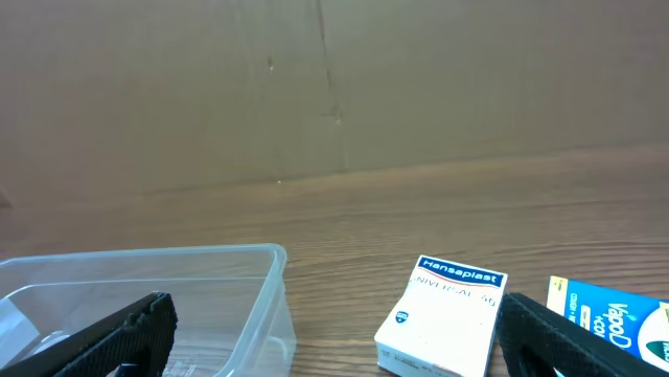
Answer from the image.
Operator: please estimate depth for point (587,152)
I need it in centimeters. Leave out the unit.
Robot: 54
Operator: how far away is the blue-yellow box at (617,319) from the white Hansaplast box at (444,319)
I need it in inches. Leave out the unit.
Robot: 5
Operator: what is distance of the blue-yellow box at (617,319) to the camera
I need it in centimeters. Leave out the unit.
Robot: 24
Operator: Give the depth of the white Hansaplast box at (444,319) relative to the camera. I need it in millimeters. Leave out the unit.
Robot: 261
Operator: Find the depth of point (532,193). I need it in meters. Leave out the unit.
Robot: 0.46
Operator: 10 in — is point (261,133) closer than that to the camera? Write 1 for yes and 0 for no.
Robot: 0
